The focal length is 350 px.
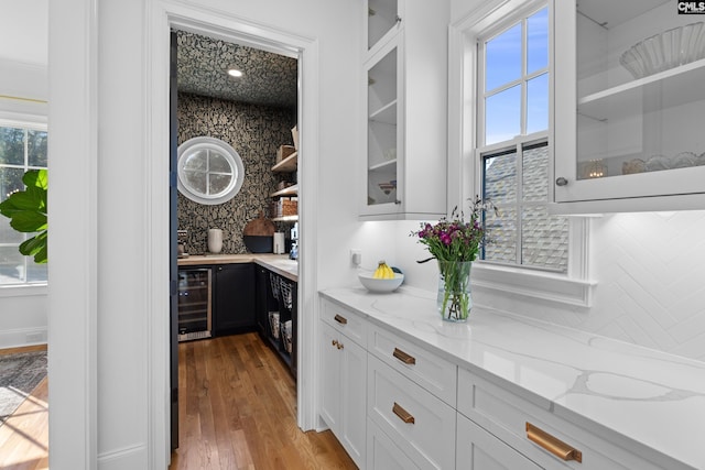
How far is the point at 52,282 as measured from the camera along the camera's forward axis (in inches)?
60.8

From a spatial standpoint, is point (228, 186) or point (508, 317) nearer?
point (508, 317)

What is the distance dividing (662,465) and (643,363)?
0.54 metres

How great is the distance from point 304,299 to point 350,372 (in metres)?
0.58

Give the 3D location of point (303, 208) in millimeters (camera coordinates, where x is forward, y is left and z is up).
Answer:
(2199, 306, 165)

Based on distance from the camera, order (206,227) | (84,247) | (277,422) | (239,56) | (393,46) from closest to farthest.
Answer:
(84,247), (393,46), (277,422), (239,56), (206,227)

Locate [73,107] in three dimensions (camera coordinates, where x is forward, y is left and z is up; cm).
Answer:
(156, 123, 56)

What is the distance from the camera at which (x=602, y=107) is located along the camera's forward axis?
106cm

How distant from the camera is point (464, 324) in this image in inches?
58.6

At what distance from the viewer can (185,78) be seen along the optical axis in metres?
3.82

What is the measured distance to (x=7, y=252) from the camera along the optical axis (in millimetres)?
3777

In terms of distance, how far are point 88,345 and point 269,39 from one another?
6.10 ft

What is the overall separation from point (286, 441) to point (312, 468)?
0.94ft

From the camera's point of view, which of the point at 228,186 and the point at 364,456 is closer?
the point at 364,456

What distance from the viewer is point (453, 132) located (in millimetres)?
1939

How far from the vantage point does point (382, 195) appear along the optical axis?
2092 mm

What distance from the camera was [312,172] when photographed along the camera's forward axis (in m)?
2.18

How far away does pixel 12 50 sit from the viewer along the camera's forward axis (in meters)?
3.35

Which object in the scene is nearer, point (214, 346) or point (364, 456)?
point (364, 456)

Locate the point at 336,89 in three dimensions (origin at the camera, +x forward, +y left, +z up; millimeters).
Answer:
(2256, 102, 931)

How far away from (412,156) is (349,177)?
54 cm

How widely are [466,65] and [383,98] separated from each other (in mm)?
482

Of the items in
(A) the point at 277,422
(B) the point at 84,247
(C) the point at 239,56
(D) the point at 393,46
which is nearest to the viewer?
(B) the point at 84,247
